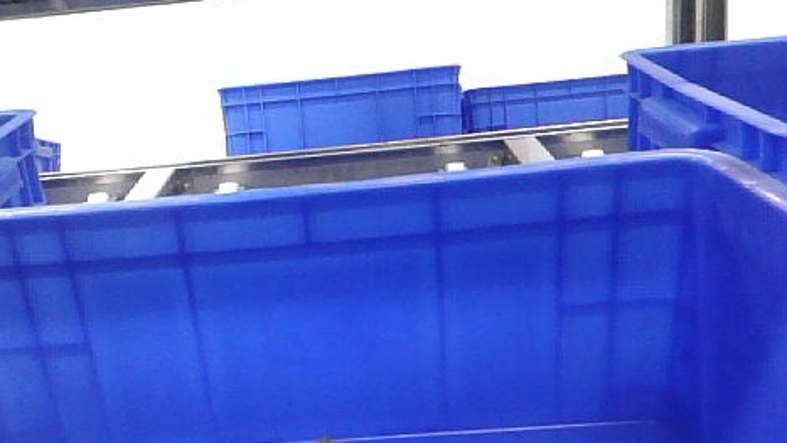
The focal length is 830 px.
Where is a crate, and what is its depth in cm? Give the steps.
Position in the image: (412, 103)
Edges: (225, 123), (460, 99)
Size in the image = sqrt((460 - 225)^2 + (123 - 99)^2) = 236 px
True size ≈ 41.9 cm
Distance from the camera = focal length * true size / size in the image = 830 * 41.9 / 236 = 147.4 cm
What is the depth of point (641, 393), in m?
0.477
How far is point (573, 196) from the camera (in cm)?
43.5
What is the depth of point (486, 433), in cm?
49.0
